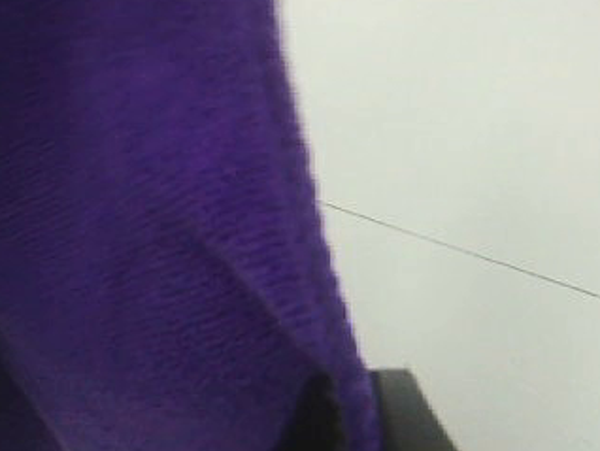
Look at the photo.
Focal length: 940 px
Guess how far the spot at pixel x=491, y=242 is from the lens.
Looks like 0.474 metres.
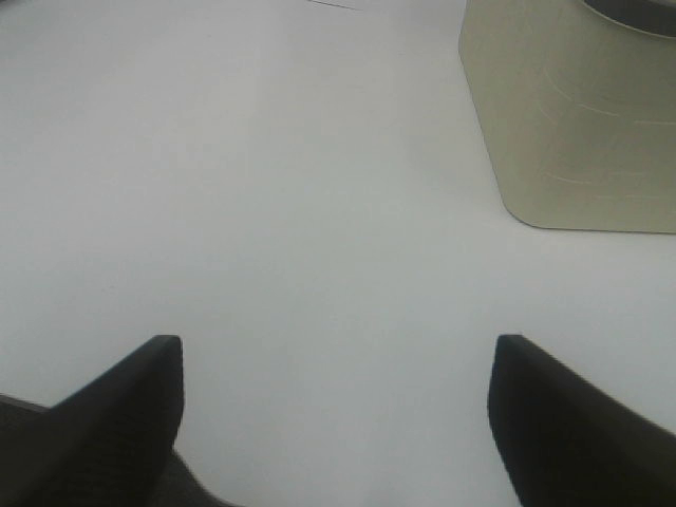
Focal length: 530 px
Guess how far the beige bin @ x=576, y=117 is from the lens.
Looks like 0.374 metres.
